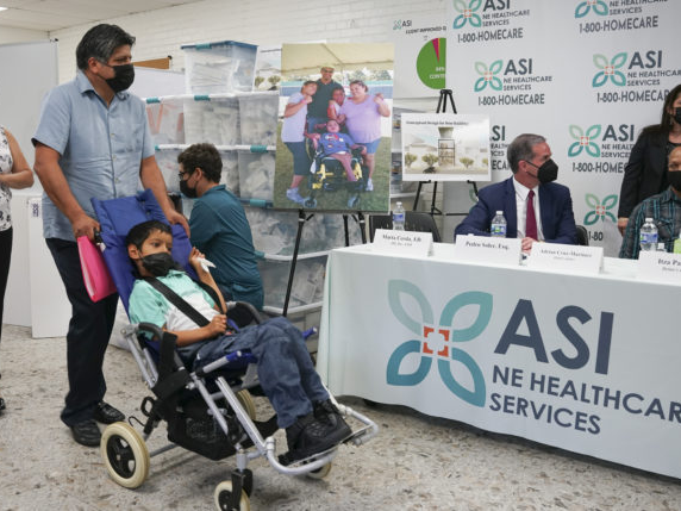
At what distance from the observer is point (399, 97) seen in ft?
20.0

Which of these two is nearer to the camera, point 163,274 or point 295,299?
point 163,274

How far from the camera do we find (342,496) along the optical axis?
93.7 inches

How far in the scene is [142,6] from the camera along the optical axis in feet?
27.8

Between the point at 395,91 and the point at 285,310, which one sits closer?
the point at 285,310

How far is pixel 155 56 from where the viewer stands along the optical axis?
8751 millimetres

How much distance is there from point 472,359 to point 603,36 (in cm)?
276

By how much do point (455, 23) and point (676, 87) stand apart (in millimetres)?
1591

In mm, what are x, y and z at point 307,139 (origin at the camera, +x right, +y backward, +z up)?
(-195, -3885, 682)

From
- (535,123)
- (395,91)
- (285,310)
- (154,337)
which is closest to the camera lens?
(154,337)

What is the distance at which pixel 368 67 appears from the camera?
13.1 ft

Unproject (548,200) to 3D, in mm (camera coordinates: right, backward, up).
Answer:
(1114, -3650, 295)

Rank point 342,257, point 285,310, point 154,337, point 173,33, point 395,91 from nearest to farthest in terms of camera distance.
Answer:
point 154,337 → point 342,257 → point 285,310 → point 395,91 → point 173,33

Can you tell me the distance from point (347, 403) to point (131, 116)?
172cm

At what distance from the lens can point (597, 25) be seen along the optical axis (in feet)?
14.7

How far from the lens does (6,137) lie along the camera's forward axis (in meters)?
3.14

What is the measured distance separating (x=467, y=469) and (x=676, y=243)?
3.91 feet

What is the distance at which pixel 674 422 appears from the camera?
8.11ft

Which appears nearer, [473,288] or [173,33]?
[473,288]

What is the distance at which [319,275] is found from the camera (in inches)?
167

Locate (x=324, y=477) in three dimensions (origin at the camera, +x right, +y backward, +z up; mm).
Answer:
(-62, -2493, -837)

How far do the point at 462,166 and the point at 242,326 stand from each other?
2.65 meters

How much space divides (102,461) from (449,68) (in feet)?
12.3
